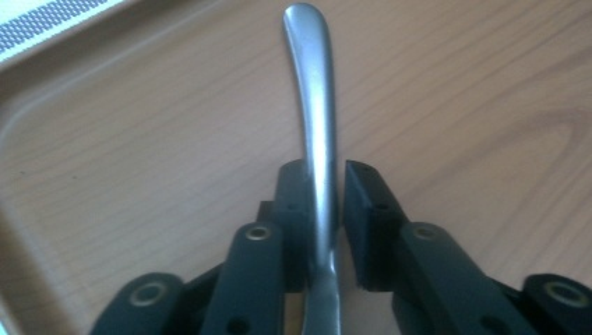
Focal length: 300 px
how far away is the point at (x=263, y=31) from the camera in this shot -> In this image, the depth of the point at (x=263, y=31) is roughly 0.127 m.
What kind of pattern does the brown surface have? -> Wood grain
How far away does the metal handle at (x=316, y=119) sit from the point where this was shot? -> The estimated depth of the metal handle at (x=316, y=119) from the camera is 0.104 m.
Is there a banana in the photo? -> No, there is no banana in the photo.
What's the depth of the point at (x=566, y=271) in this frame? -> Looking through the camera, the point at (x=566, y=271) is about 0.118 m away.
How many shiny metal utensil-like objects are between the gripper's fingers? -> There is one shiny metal object between the fingers.
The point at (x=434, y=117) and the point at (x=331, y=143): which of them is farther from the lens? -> Checking the point at (x=434, y=117) against the point at (x=331, y=143), the farther from the camera turns out to be the point at (x=434, y=117).
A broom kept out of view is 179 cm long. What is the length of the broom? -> 179 cm
